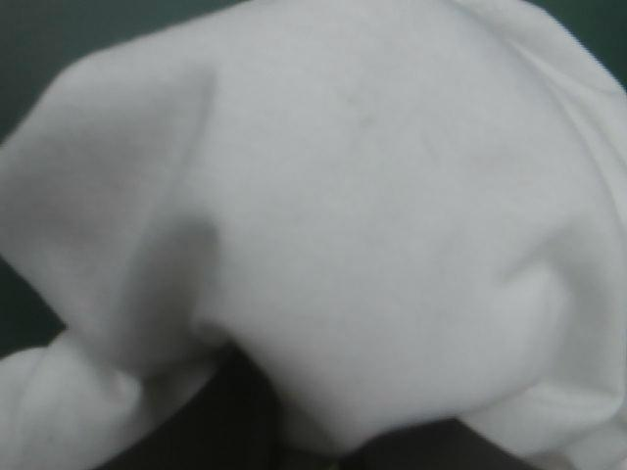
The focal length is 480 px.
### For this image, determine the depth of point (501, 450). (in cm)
6.2 centimeters

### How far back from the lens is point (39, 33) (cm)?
11.4 centimeters

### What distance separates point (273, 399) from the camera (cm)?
7.6 centimeters

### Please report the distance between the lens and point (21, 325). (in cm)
12.3 centimeters

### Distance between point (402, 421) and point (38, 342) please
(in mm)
99 millimeters

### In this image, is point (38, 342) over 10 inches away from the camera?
nope

